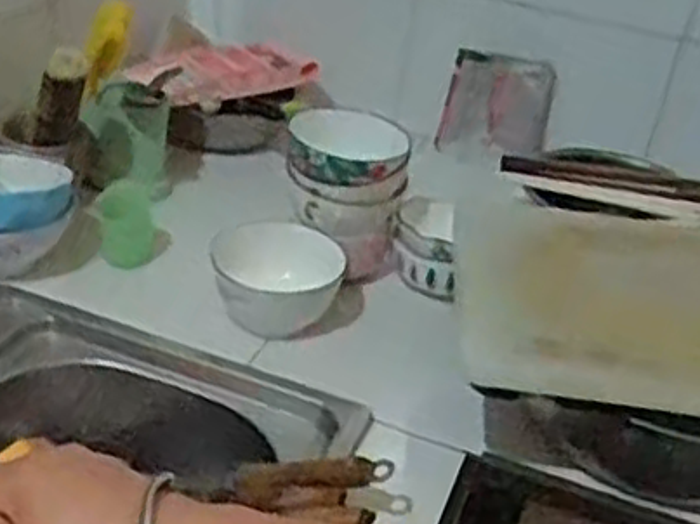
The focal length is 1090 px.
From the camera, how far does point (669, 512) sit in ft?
2.98

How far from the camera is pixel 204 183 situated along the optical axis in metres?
1.27

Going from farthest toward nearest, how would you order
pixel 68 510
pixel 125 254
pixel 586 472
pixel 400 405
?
1. pixel 125 254
2. pixel 400 405
3. pixel 586 472
4. pixel 68 510

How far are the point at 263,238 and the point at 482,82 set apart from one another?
0.48 metres

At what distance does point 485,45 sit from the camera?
1540 mm

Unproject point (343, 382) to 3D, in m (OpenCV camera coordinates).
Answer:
(-0.007, 0.110, 0.996)

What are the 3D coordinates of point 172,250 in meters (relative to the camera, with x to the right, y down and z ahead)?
(-0.190, -0.012, 1.154)

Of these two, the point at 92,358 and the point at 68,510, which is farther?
the point at 92,358

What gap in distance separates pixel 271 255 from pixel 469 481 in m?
0.31

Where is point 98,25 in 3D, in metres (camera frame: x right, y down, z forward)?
(-0.265, -0.249, 1.130)

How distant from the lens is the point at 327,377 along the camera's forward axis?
0.99 metres

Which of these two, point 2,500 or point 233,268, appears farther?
point 233,268

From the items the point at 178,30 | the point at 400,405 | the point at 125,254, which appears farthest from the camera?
the point at 178,30

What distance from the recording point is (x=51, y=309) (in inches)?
40.66

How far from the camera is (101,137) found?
119.3 centimetres

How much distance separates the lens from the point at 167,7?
1542 mm

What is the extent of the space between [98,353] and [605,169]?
57.4 cm

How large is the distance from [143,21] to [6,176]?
1.867 ft

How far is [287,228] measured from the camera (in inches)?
42.35

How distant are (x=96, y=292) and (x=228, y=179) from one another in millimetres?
249

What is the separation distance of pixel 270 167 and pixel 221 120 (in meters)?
0.09

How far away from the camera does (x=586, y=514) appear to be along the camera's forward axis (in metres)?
0.93

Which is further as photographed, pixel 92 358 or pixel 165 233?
pixel 165 233
